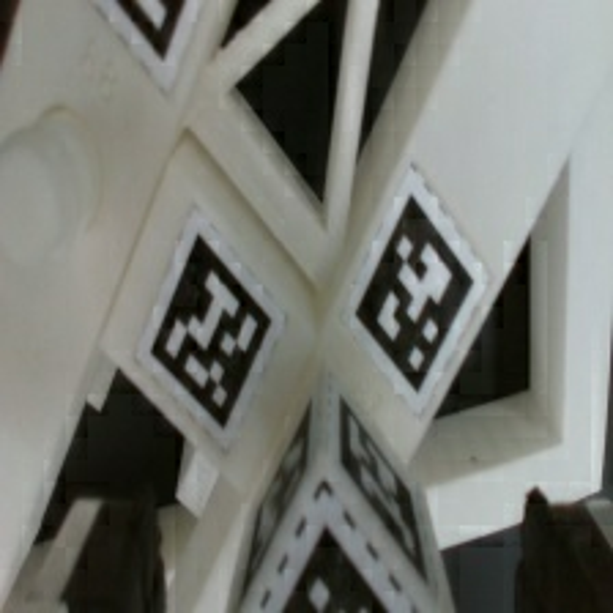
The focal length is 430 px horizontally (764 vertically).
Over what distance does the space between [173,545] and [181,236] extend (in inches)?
4.96

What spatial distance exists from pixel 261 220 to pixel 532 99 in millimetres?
60

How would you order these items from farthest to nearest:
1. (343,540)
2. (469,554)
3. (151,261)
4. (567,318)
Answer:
(469,554) > (567,318) > (151,261) > (343,540)

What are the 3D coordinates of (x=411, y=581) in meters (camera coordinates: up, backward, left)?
(-0.026, -0.071, -0.017)

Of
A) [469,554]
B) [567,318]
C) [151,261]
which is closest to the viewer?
[151,261]

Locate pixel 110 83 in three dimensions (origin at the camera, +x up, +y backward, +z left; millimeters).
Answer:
(24, -84, 39)

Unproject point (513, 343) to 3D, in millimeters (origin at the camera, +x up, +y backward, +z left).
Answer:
(-11, -210, -98)

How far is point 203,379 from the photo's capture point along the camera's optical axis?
98 mm

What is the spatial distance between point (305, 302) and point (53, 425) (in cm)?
5.8

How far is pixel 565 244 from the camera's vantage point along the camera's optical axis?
0.173 meters

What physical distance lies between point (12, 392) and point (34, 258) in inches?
1.24

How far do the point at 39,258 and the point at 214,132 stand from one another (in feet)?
0.120

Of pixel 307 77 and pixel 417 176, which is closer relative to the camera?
pixel 417 176

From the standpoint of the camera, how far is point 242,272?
0.094m

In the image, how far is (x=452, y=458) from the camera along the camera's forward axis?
20.0 centimetres

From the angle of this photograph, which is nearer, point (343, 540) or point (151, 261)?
point (343, 540)

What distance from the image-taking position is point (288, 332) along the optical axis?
97mm

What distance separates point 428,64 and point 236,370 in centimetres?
5.7

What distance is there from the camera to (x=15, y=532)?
0.102m

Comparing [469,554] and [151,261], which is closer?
[151,261]

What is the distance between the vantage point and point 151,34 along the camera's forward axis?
83 mm

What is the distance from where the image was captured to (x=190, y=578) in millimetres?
125

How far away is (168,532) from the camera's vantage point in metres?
0.195
